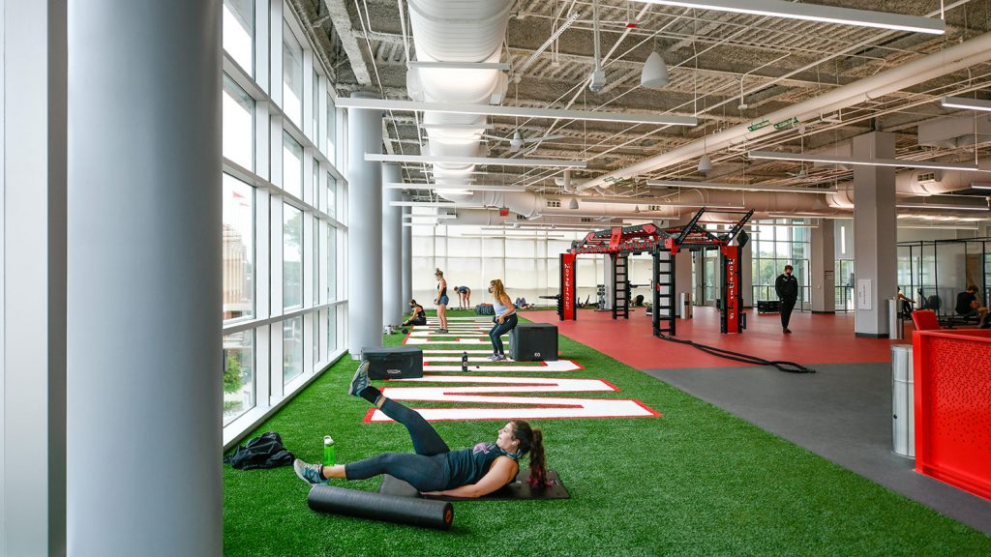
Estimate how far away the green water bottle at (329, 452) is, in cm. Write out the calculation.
Edges: (329, 435), (329, 465)
Physical size ~ 23.1 cm
Apparent size = 465 - 435 = 30 px
Focal length ~ 600 px
Depth = focal length * physical size / apparent size = 600 * 23.1 / 30 = 462.0 cm
